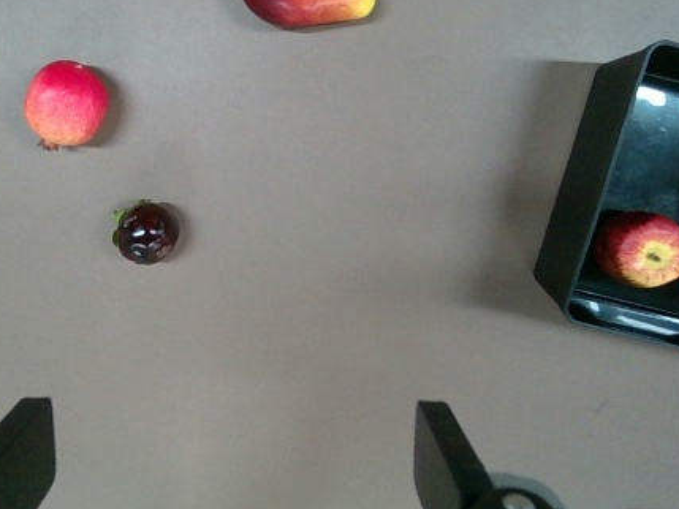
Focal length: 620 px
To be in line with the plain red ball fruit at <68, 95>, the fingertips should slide 17.3 cm to the left.
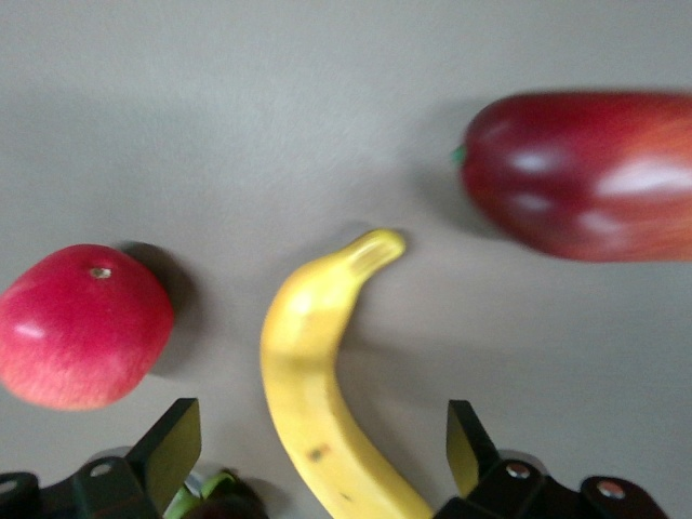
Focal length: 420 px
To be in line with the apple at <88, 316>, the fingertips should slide 10.4 cm to the left.
